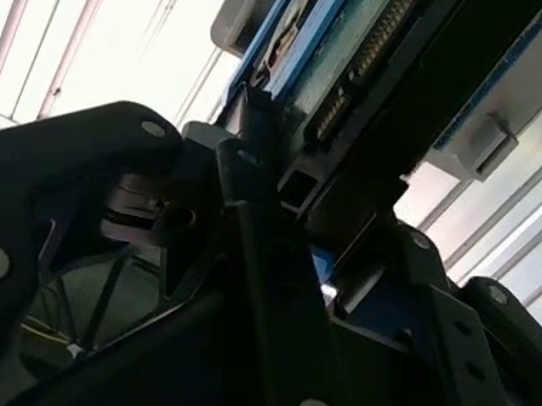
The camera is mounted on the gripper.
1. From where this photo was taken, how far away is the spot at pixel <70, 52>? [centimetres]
about 36.6 centimetres
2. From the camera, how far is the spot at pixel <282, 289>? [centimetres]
about 8.3 centimetres
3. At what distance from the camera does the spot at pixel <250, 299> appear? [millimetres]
about 80 millimetres
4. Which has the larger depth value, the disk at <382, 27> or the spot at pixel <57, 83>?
the spot at pixel <57, 83>
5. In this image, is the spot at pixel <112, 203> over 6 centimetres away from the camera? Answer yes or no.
yes
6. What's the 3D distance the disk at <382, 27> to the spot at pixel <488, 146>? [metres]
about 0.276 metres
